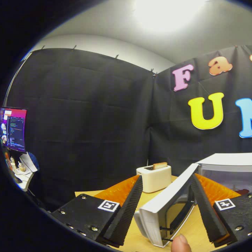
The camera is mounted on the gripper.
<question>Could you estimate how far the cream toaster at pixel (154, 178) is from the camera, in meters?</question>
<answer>0.520 meters.</answer>
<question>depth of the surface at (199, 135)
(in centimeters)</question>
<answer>Roughly 69.0 centimeters from the viewpoint.</answer>
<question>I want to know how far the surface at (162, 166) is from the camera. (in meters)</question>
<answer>Roughly 0.570 meters.</answer>
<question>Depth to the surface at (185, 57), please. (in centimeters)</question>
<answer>183.5 centimeters.</answer>
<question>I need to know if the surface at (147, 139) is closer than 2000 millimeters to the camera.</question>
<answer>yes</answer>
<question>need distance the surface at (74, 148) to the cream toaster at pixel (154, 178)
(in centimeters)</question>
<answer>Estimated: 65.5 centimeters.</answer>
